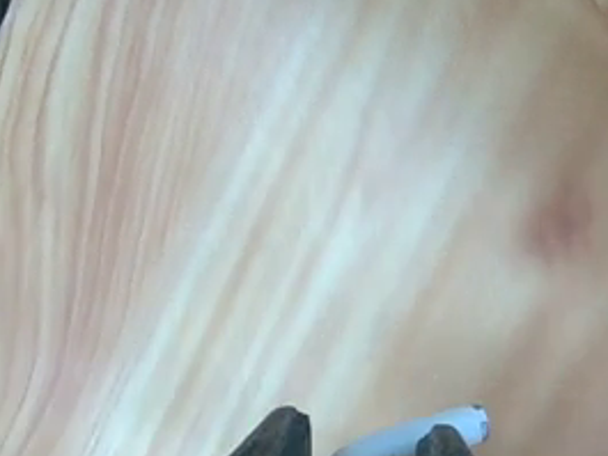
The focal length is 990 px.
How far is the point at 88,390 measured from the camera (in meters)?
0.198

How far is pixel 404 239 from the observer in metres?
0.189

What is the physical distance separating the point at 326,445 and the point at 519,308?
4.6cm

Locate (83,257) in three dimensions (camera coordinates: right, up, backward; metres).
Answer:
(-0.043, -0.006, -0.200)

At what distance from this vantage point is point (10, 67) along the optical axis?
0.203 metres

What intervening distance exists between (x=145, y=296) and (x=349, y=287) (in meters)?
0.040

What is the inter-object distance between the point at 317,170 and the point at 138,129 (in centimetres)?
3.6

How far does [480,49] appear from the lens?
18.8 centimetres

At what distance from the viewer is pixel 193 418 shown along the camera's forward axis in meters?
0.194

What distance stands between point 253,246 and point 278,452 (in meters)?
0.071

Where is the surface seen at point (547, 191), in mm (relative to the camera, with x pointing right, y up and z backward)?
(46, 7, -185)

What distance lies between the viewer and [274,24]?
195 millimetres

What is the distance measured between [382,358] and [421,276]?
1.8 cm

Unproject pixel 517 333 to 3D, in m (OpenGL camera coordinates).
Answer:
(0.041, -0.020, -0.184)

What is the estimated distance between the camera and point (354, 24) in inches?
7.58

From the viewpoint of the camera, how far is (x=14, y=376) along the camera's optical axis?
201 millimetres

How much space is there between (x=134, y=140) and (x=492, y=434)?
0.090 meters

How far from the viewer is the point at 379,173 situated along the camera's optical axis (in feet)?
0.625
